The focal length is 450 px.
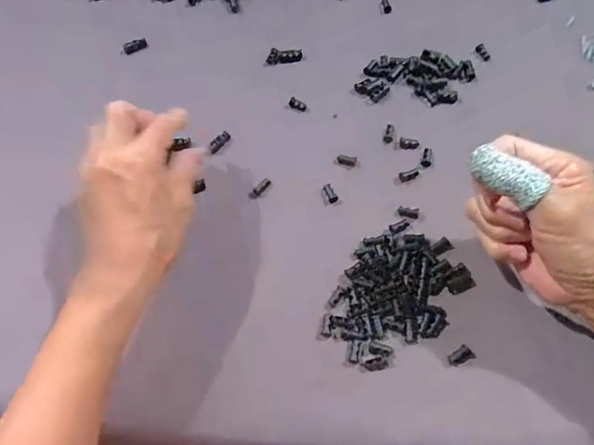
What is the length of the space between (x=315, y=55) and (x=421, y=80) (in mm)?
106

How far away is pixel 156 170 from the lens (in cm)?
30.1

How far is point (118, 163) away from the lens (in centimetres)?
28.2

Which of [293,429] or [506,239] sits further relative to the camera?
[293,429]

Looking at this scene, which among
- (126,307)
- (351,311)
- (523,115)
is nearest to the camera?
(126,307)

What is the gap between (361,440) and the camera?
1.088ft

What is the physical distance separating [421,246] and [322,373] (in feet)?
0.412

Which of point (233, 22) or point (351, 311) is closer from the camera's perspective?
point (351, 311)

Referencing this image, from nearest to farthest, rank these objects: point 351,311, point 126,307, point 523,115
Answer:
point 126,307
point 351,311
point 523,115

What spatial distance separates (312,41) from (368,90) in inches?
3.31

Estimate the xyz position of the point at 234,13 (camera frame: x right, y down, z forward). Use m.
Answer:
(-0.067, -0.225, 0.480)

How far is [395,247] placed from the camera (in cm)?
34.9

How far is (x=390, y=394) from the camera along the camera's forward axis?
13.33 inches

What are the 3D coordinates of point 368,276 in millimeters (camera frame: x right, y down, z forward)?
(54, 41, 340)

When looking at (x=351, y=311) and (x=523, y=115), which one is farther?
(x=523, y=115)

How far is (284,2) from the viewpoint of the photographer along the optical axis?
47.9 centimetres

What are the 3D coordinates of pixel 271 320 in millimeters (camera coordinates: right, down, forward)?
(-20, 78, 355)

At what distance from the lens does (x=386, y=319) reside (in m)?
0.324

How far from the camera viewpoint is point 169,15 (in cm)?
48.6

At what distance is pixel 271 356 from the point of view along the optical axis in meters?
0.348

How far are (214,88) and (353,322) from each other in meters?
0.269

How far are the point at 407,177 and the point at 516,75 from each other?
28.0 centimetres

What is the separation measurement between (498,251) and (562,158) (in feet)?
0.231
